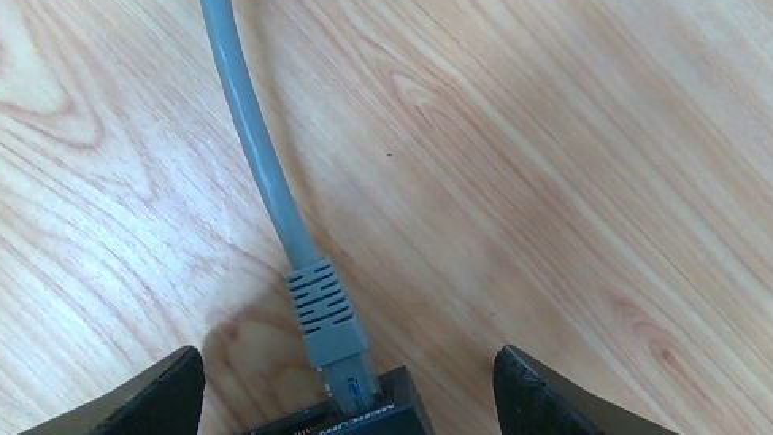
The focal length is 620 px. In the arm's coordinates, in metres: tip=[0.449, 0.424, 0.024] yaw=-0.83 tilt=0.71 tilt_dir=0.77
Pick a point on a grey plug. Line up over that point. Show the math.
Grey plug: at (334, 340)
Where the gripper would land: (348, 363)
Offset right in the picture ≈ -0.003 m
Offset up in the picture ≈ 0.009 m
Picture right, in the arm's axes = (cos(yaw), sin(yaw)) = (cos(-0.83), sin(-0.83)) = (0.675, -0.738)
Picture up, in the arm's axes = (-sin(yaw), cos(yaw)) = (0.738, 0.675)
Move = offset right × picture right + offset up × picture up = -0.003 × (0.675, -0.738) + 0.009 × (0.738, 0.675) = (0.005, 0.008) m
New position = tip + move = (0.449, 0.424) + (0.005, 0.008) = (0.454, 0.432) m
Length of the move = √(0.005² + 0.008²) = 0.009 m
Lined up before the move (within 0.02 m)? 0.009 < 0.02, so yes
